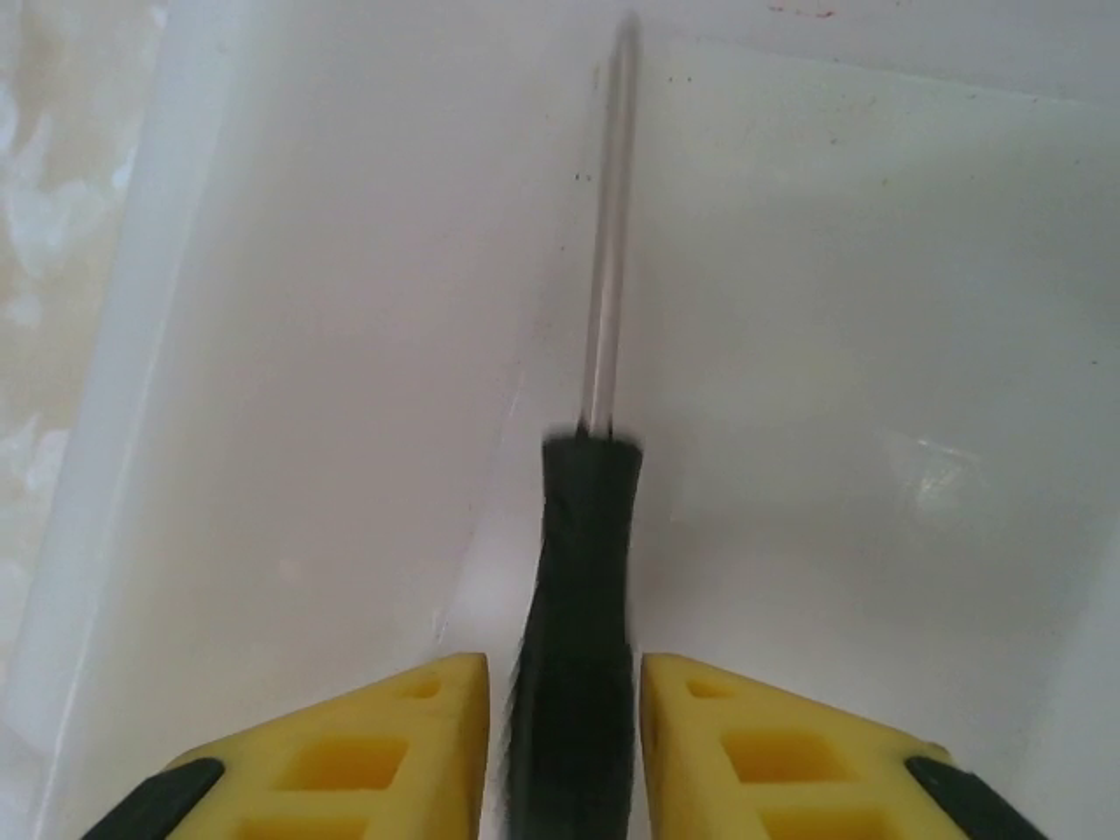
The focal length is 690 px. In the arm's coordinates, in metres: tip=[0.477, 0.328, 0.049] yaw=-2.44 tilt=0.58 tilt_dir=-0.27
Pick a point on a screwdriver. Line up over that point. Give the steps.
Screwdriver: pixel (578, 580)
Going straight down, the gripper lands at: (568, 684)
Error right in the image ≈ 0.000 m
Error up in the image ≈ 0.013 m
Image right, in the arm's axes = (cos(yaw), sin(yaw)) = (cos(-2.44), sin(-2.44)) = (-0.764, -0.645)
Image up, in the arm's axes = (-sin(yaw), cos(yaw)) = (0.645, -0.764)
Move = error right × image right + error up × image up = 0.000 × (-0.764, -0.645) + 0.013 × (0.645, -0.764) = (0.008, -0.010) m
New position = tip + move = (0.477, 0.328) + (0.008, -0.010) = (0.485, 0.318) m
Length of the move = √(0.008² + (-0.010)²) = 0.013 m
Already lined up (within 0.02 m)? 0.013 < 0.02, so yes
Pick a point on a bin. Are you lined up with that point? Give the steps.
Bin: pixel (840, 350)
Going straight down, the gripper lands at: (568, 684)
Error right in the image ≈ 0.036 m
Error up in the image ≈ 0.048 m
Image right, in the arm's axes = (cos(yaw), sin(yaw)) = (cos(-2.44), sin(-2.44)) = (-0.764, -0.645)
Image up, in the arm's axes = (-sin(yaw), cos(yaw)) = (0.645, -0.764)
Move = error right × image right + error up × image up = 0.036 × (-0.764, -0.645) + 0.048 × (0.645, -0.764) = (0.003, -0.060) m
New position = tip + move = (0.477, 0.328) + (0.003, -0.060) = (0.480, 0.268) m
Length of the move = √(0.003² + (-0.060)²) = 0.060 m
Lined up (within 0.02 m)? 0.060 ≥ 0.02, so no
